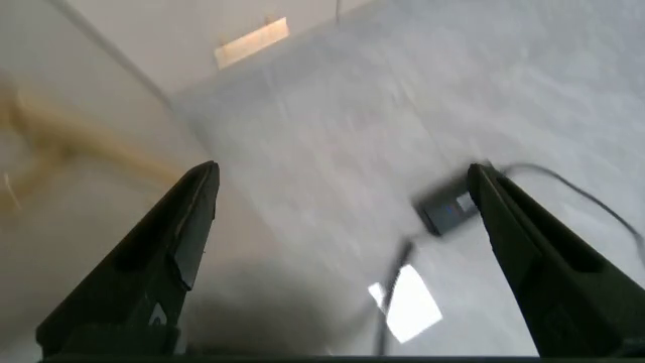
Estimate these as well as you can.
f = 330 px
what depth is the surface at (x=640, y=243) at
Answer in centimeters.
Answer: 73.9 centimeters
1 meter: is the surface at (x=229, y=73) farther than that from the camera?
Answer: No
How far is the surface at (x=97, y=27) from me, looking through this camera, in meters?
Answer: 0.463 meters
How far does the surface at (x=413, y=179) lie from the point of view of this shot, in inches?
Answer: 31.0 inches
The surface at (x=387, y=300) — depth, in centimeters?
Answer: 73.4 centimeters
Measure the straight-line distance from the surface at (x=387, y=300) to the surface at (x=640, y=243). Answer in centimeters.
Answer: 58.9 centimeters
